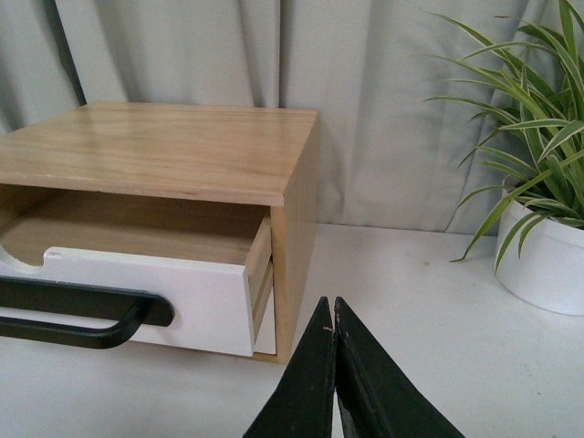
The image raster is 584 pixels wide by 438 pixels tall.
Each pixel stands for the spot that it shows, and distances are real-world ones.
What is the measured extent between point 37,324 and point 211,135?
0.835 feet

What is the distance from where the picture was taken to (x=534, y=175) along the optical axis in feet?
1.449

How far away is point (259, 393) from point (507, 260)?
0.354 m

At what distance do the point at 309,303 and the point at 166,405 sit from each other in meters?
0.201

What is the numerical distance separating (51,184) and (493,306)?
0.514 metres

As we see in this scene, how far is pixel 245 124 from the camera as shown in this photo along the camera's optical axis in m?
0.443

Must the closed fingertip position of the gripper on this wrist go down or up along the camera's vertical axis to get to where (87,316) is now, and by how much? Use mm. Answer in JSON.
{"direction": "down", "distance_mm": 42}

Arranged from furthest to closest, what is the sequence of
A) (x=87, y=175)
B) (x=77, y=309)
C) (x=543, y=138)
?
1. (x=543, y=138)
2. (x=87, y=175)
3. (x=77, y=309)

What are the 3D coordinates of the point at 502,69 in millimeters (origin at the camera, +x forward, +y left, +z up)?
(435, -254, 186)

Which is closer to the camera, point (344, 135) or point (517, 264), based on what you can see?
point (517, 264)

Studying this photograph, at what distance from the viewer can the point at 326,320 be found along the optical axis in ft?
0.282

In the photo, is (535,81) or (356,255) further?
(356,255)

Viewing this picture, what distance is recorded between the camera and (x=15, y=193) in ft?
1.309

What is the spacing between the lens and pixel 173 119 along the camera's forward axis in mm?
462

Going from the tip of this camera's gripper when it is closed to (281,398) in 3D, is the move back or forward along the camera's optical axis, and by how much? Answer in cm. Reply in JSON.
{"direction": "back", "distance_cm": 3.6}

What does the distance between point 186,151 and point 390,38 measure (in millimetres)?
299

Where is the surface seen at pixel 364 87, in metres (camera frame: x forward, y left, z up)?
(0.493, -0.098, 0.185)

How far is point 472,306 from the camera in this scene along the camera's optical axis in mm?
467

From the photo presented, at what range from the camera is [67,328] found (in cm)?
22.4

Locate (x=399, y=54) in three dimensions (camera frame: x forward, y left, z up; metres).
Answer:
(0.471, -0.139, 0.220)

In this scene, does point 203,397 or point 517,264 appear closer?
point 203,397

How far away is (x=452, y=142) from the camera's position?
20.32 inches

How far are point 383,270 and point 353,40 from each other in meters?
0.313

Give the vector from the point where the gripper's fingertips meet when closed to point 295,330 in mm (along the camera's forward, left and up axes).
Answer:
(322, 5, -102)

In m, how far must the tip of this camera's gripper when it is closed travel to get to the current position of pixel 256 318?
0.168

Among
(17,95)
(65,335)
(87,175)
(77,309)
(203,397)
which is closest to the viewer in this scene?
(65,335)

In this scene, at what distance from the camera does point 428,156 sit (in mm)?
534
